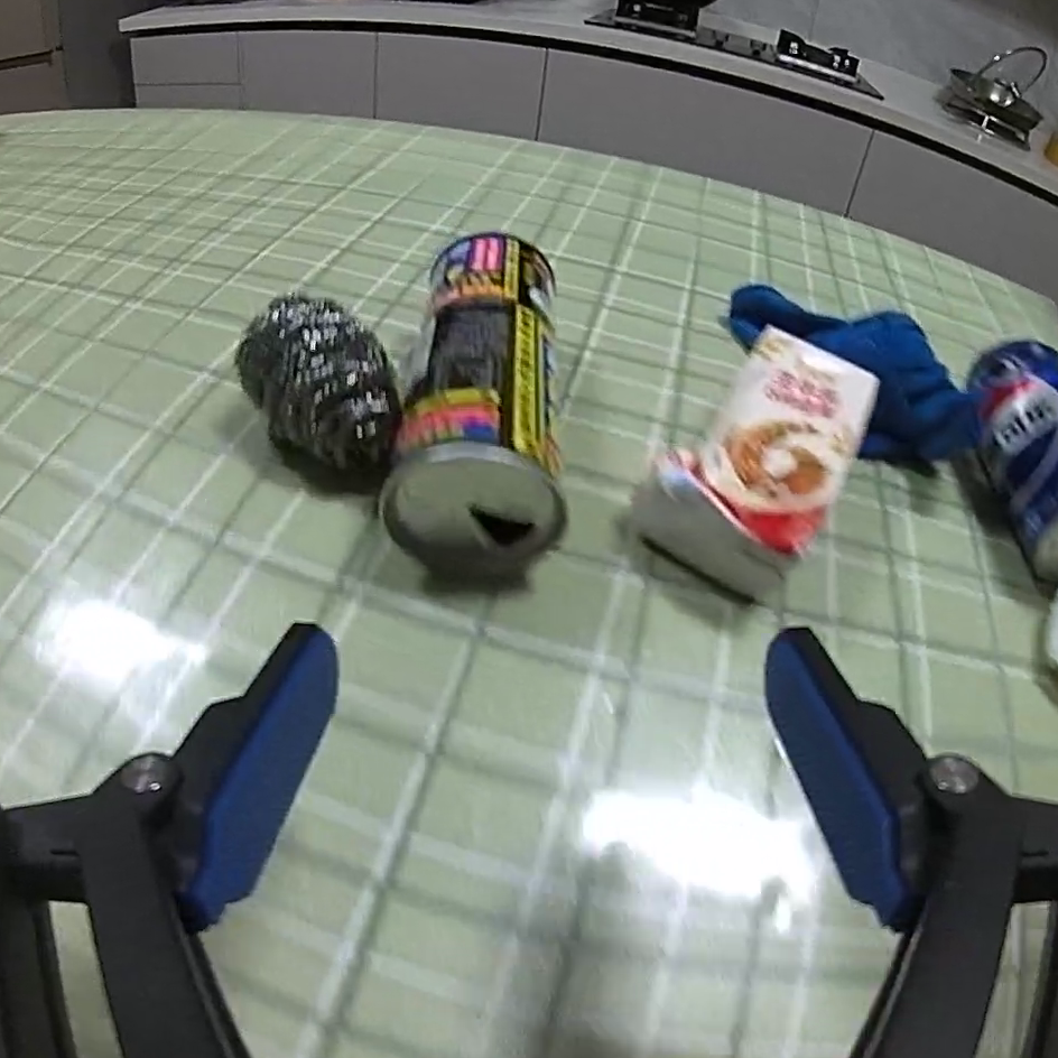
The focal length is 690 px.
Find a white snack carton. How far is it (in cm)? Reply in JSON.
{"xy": [761, 461], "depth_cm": 21.7}
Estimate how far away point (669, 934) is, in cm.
13.3
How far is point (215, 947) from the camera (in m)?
0.12
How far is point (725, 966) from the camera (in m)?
0.13
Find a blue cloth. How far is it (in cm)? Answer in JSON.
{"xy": [884, 365], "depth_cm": 25.8}
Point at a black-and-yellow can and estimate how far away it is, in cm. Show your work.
Pixel: (481, 410)
Edge pixels: (405, 404), (553, 404)
Apparent size = 553 - 405 = 148 px
Actual size ~ 4.3 cm
Depth = focal length * actual size / apparent size = 690 * 4.3 / 148 = 20.0 cm
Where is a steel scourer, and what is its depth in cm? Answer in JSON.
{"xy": [318, 393], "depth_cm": 21.1}
